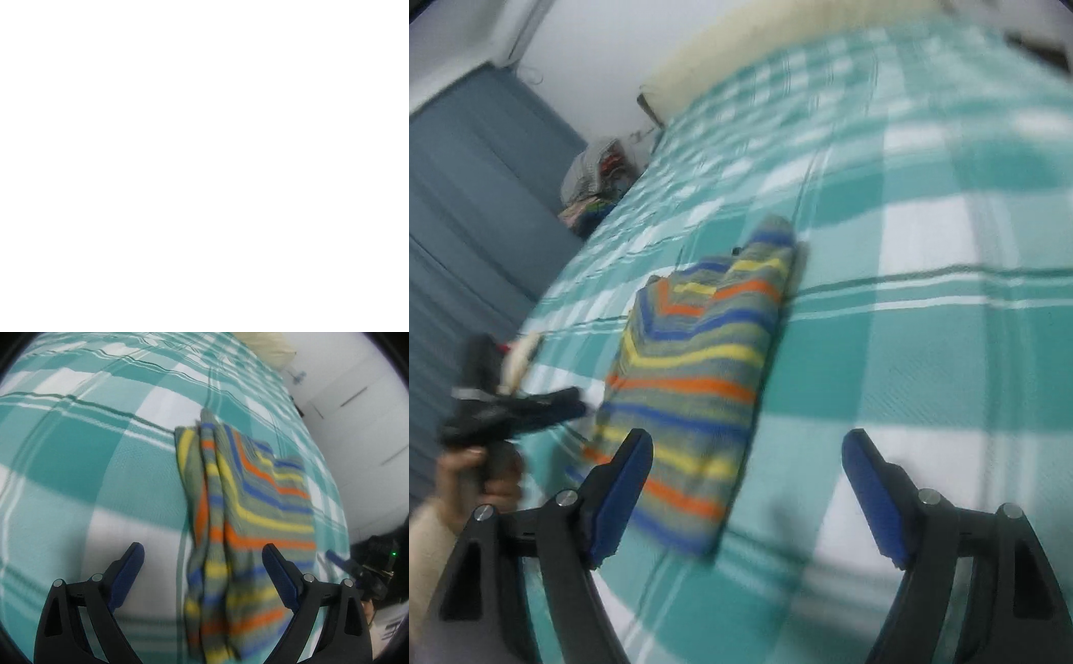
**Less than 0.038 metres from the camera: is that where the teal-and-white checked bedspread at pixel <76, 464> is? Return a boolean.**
false

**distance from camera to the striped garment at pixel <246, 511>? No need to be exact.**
roughly 0.14 metres

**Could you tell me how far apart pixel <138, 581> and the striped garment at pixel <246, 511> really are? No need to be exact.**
roughly 0.11 metres

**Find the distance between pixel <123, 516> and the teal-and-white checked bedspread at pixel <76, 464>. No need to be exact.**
roughly 0.06 metres

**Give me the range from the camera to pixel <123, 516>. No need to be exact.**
roughly 0.10 metres

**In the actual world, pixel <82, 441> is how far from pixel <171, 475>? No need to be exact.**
roughly 0.08 metres

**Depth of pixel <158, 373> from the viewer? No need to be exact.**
roughly 0.18 metres

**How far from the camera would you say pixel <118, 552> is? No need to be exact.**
roughly 0.09 metres

